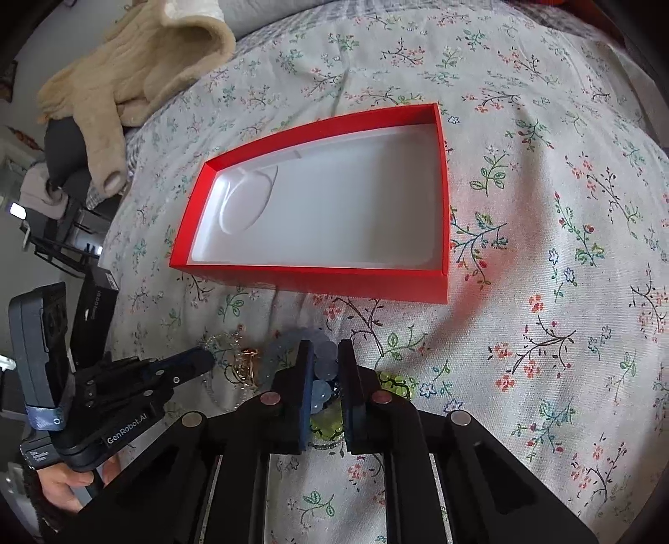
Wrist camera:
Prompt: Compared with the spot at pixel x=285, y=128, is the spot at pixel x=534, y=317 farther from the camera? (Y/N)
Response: N

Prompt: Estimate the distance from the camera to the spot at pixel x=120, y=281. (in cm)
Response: 31.1cm

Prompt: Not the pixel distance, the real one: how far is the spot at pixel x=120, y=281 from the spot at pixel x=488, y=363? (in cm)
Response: 46.1cm

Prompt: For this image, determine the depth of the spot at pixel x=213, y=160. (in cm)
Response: 17.9cm

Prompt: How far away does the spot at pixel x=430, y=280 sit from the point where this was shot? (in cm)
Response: 9.1cm

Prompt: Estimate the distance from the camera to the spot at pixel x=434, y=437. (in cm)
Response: 6.3cm

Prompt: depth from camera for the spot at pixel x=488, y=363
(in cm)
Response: 11.2cm

